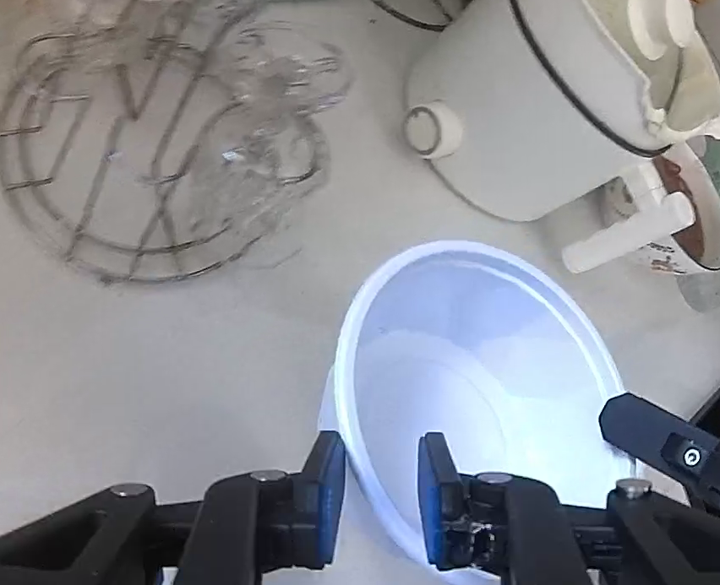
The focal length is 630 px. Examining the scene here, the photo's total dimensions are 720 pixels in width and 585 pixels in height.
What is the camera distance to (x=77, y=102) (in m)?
0.333

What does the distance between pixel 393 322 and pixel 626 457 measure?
0.092 m

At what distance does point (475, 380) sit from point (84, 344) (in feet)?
0.641

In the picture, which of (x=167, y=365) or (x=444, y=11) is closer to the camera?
(x=167, y=365)

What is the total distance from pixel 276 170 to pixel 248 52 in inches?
2.25

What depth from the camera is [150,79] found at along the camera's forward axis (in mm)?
360

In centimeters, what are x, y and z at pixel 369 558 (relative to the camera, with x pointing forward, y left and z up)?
(33.6, -0.4, -14.9)

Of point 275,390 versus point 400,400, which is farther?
point 275,390

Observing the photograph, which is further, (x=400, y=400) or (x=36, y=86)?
(x=36, y=86)

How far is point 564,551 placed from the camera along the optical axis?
3.06 inches

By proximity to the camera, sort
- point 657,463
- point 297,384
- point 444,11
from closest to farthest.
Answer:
point 657,463 → point 297,384 → point 444,11

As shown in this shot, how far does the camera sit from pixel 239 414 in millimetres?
329

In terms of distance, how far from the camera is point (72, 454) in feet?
0.905

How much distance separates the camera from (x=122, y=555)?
0.253ft

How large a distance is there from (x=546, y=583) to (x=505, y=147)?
374 millimetres

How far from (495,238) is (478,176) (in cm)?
5.7

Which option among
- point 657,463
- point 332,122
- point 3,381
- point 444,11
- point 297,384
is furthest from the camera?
point 444,11

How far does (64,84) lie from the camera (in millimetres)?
330

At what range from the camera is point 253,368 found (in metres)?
0.342

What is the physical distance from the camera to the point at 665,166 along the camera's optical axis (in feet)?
1.871

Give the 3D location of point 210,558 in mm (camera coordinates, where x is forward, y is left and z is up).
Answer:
(77, 20, -35)

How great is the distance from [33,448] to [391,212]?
0.273 metres

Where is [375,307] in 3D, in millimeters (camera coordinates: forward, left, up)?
(185, -5, -4)
